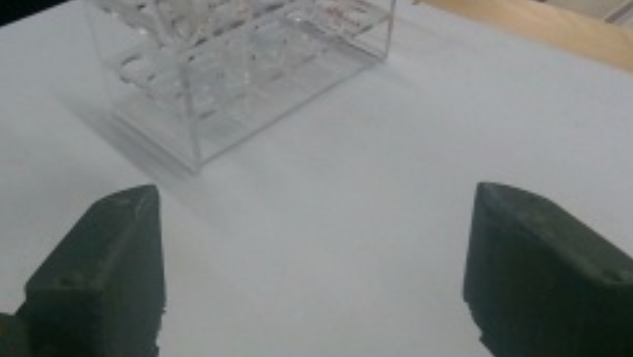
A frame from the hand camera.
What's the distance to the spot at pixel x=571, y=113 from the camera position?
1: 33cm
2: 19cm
1

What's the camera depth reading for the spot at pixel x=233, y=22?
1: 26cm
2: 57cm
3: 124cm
1

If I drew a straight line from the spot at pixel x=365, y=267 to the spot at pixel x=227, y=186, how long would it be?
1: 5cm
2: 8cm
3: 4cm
2

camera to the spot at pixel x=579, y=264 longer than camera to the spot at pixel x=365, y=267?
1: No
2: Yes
1

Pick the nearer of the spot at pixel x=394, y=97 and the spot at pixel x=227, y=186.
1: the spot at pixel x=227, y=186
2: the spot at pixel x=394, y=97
1

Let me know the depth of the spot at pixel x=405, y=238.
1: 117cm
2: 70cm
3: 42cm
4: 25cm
4

